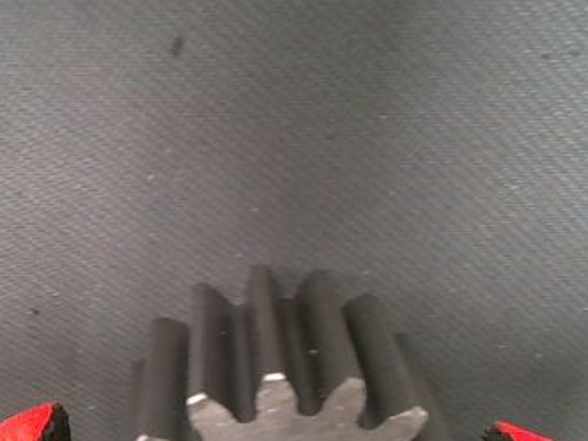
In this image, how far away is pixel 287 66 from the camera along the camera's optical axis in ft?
0.265

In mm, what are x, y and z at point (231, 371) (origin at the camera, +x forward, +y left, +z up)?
(80, 8, -18)

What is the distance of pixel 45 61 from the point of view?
0.253 feet

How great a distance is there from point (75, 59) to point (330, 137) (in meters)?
0.031

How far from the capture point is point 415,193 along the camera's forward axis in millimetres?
90

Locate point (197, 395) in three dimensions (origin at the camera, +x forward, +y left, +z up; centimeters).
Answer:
(7.1, 1.0, -1.9)

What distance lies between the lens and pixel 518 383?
10.5 cm

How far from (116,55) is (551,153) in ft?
0.177

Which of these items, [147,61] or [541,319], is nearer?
[147,61]

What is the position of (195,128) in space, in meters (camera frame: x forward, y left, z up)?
(0.083, 0.012, 0.011)

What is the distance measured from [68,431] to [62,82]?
49mm

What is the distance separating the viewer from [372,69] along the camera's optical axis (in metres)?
0.082

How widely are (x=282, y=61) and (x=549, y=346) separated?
5.7 centimetres

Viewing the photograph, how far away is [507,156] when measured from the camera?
3.50 inches

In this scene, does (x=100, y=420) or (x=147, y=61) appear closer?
(x=147, y=61)

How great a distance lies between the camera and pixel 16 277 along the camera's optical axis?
8.8 centimetres

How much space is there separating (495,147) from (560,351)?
34mm

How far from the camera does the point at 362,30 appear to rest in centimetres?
8.0

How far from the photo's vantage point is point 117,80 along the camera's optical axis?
79 millimetres
